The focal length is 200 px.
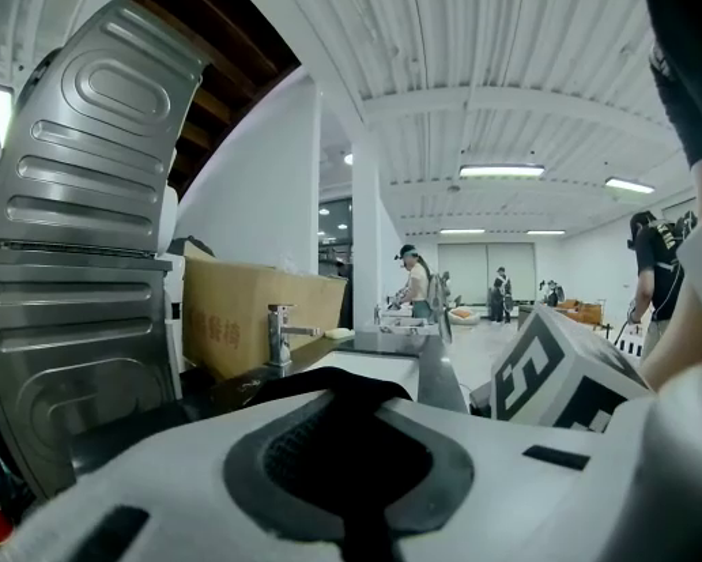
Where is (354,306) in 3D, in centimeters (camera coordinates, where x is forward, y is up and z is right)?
(201.8, -25.7, 3.5)

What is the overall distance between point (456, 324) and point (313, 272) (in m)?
5.181

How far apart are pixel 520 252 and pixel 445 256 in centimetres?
215.1

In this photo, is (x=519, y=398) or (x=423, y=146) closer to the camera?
(x=519, y=398)

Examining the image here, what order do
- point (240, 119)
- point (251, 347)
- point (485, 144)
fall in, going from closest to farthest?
point (251, 347), point (240, 119), point (485, 144)

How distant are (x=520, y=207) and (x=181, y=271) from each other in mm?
6052

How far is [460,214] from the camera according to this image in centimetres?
481.5

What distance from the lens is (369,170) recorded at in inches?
80.24

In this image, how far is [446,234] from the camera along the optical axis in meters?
5.508

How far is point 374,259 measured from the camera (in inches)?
77.89

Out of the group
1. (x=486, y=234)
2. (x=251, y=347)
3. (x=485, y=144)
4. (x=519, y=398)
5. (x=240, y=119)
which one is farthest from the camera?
(x=486, y=234)

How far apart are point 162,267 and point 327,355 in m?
0.588

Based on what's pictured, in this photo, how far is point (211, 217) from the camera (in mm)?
1528

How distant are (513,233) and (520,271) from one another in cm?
106.4

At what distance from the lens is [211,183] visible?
61.64 inches

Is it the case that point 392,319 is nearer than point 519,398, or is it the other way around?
point 519,398

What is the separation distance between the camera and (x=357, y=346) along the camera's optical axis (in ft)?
2.471

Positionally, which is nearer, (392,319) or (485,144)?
(392,319)

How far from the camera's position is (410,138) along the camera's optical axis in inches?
91.84

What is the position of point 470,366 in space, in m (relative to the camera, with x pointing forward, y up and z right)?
(2.505, -1.172, 1.662)

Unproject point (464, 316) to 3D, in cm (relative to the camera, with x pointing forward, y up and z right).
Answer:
(526.1, -95.7, 315.1)

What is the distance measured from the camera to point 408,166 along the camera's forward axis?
3009 millimetres

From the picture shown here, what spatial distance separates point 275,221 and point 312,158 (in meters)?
0.490
